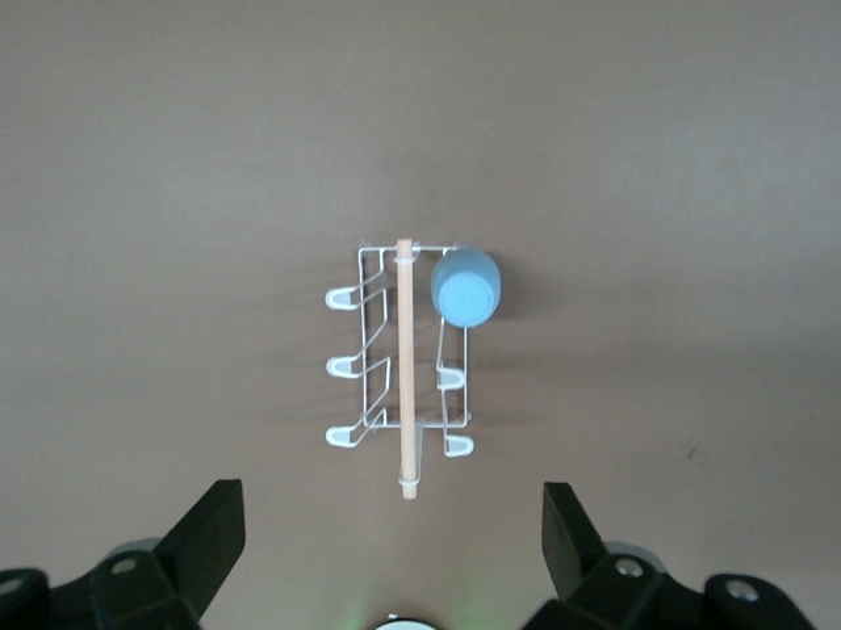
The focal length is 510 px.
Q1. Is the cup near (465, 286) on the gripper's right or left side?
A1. right

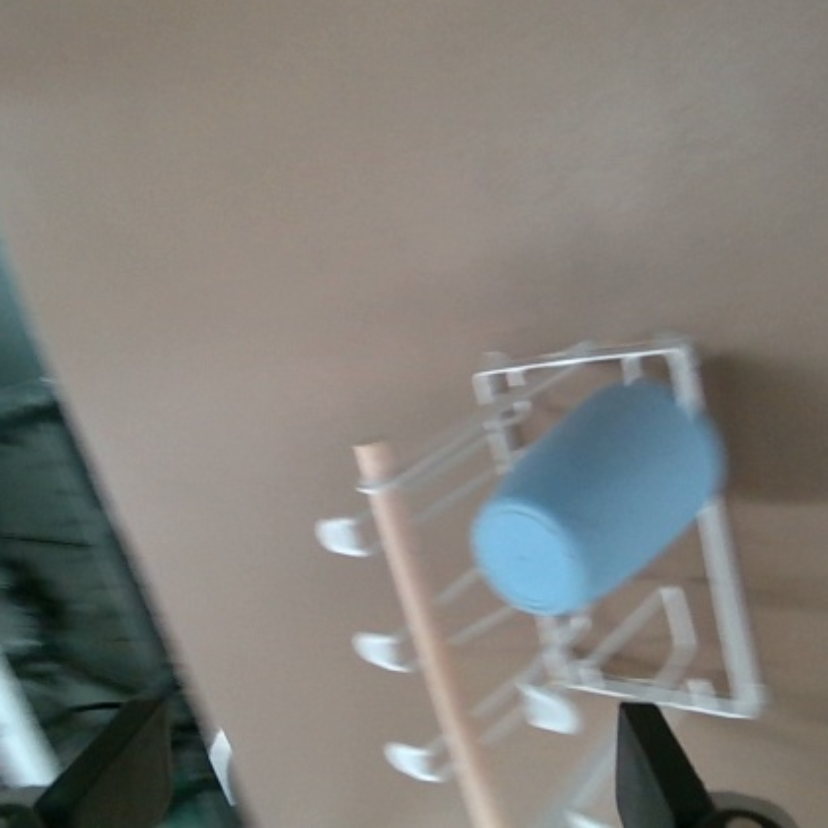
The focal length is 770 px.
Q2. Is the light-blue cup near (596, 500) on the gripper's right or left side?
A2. right

